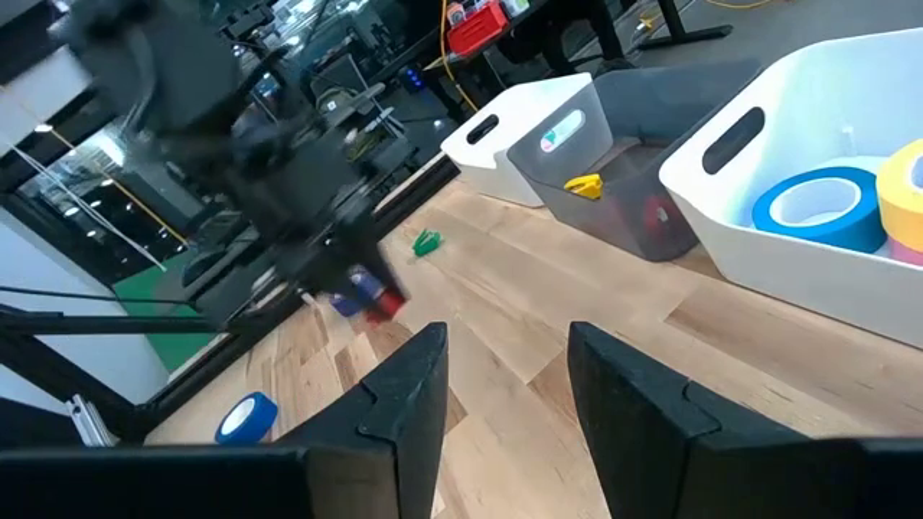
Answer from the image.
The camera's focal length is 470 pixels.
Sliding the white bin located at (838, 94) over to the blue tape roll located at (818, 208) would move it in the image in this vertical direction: down.
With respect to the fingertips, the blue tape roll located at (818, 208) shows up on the right side of the frame.
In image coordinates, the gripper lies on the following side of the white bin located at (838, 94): left.
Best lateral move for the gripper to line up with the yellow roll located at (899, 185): right.
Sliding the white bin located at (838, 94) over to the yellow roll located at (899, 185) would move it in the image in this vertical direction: down.
